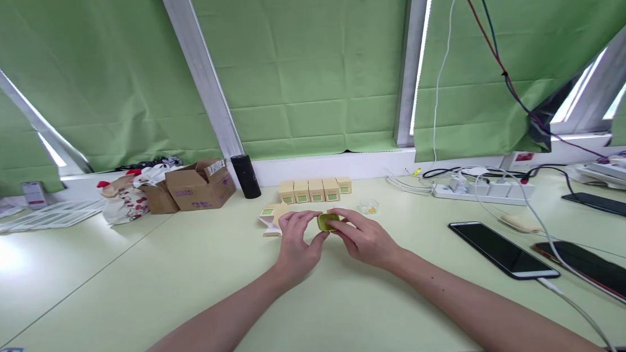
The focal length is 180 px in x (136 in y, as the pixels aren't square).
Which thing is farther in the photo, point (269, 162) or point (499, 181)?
point (269, 162)

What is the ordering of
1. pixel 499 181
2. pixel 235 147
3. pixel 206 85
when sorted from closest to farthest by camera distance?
1. pixel 499 181
2. pixel 206 85
3. pixel 235 147

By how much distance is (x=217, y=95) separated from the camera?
640mm

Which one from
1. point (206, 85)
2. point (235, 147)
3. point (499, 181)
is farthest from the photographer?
point (235, 147)

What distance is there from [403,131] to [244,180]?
2.346ft

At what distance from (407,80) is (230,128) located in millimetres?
733

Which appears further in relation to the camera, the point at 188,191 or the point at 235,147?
the point at 235,147

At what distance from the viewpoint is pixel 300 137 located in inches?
31.40

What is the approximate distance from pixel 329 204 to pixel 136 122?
93.9cm

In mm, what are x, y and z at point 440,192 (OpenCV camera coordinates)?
(424, 71, 625)

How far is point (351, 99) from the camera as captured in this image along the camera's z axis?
698 mm

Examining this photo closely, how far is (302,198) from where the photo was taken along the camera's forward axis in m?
0.645

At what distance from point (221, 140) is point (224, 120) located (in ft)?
0.374

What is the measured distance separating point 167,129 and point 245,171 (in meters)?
0.476

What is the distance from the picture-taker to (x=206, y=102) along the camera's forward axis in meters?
0.653

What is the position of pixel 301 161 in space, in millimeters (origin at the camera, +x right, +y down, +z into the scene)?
(-50, -81, 771)

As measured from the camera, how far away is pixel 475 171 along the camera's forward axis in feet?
2.526

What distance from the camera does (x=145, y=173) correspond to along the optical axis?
25.39 inches

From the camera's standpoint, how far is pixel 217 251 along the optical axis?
46.2cm

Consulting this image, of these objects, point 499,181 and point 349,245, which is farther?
point 499,181

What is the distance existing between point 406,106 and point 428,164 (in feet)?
1.098

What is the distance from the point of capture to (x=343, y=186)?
0.669 m

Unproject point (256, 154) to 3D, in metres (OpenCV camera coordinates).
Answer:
(-0.271, -0.139, 0.842)
